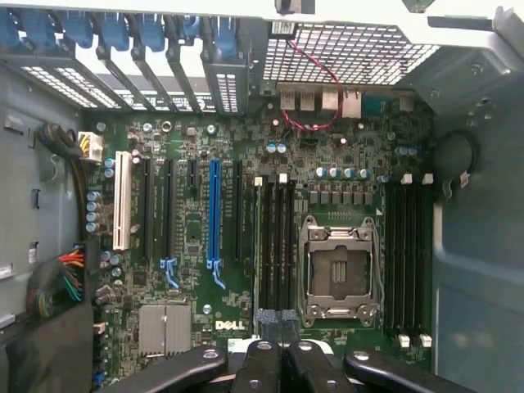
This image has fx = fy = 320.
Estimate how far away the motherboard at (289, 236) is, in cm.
29.8
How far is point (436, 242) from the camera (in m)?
0.31
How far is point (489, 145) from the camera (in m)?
0.24
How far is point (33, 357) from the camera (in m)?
0.19
